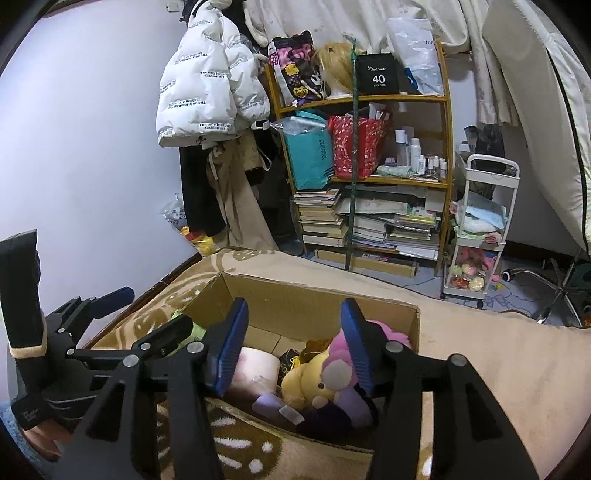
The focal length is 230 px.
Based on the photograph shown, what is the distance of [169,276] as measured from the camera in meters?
1.184

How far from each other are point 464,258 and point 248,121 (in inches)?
42.20

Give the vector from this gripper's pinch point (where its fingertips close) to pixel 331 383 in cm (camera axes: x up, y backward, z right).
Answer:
(-5.6, -0.2, 2.4)

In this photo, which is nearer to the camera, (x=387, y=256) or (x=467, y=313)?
(x=467, y=313)

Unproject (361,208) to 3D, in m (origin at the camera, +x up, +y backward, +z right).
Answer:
(0.155, -0.937, 0.284)

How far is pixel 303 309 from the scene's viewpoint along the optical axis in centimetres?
25.6

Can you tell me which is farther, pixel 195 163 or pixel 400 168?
pixel 195 163

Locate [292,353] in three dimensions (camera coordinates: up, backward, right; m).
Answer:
(-0.138, -0.267, -0.002)

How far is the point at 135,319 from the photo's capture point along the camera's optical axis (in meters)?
0.382

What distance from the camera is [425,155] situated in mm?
788

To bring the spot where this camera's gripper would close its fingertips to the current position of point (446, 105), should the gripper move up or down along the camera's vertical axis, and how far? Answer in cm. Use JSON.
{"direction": "up", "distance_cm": 49.8}

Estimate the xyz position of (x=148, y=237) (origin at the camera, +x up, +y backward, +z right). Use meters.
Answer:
(0.040, -1.038, -0.782)

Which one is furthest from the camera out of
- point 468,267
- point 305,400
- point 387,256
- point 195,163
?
point 387,256

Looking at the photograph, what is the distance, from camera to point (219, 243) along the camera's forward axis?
1130mm

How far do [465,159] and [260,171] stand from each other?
2.949 ft

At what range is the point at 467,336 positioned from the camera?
24.0cm

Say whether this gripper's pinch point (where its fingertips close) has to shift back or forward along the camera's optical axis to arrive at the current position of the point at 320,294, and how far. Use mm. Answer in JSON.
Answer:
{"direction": "forward", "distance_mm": 106}

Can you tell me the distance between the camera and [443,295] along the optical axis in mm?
783

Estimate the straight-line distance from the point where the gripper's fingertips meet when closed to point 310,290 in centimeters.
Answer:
11.1

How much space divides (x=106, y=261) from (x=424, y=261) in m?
1.550

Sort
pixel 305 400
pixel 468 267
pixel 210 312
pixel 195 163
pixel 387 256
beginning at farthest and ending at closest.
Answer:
pixel 387 256
pixel 195 163
pixel 468 267
pixel 210 312
pixel 305 400

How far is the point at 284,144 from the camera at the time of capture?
0.890m

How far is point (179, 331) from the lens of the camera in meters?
0.128

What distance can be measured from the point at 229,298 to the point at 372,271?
2.831 ft

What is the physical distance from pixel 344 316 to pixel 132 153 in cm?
123.7

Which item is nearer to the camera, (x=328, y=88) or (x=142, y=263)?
(x=328, y=88)

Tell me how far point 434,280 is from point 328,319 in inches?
33.84
